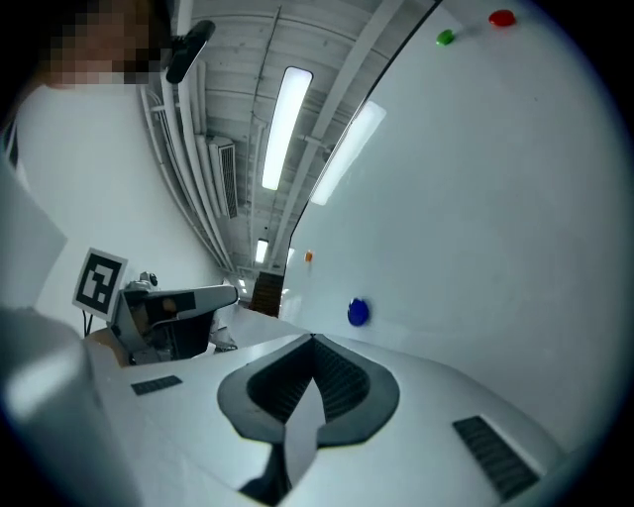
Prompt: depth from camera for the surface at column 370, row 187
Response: Around 18.4 cm.

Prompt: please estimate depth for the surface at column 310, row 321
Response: It's about 27.6 cm away.

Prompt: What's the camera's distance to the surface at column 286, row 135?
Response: 105.2 cm.

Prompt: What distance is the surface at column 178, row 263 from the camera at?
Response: The depth is 215.3 cm.

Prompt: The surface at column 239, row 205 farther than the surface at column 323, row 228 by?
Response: The surface at column 239, row 205 sits 189.1 cm further back.

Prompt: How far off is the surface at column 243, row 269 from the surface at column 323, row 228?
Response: 439.2 cm or so.

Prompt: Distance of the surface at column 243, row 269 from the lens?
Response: Roughly 412.9 cm.

